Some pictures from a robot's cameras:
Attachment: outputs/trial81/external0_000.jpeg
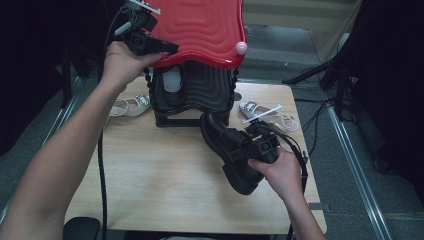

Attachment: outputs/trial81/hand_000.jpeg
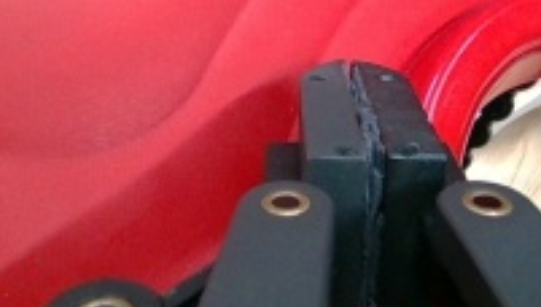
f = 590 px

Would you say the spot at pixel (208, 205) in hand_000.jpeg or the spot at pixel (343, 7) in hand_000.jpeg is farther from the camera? spot at pixel (343, 7) in hand_000.jpeg
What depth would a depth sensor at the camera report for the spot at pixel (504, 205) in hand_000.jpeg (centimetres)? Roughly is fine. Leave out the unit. 7
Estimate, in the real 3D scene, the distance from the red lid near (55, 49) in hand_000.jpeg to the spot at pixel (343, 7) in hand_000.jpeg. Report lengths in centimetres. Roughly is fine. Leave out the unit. 6
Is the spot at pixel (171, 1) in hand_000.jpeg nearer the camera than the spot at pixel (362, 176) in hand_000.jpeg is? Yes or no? no
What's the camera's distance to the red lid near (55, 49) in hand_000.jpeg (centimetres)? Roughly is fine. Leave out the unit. 11
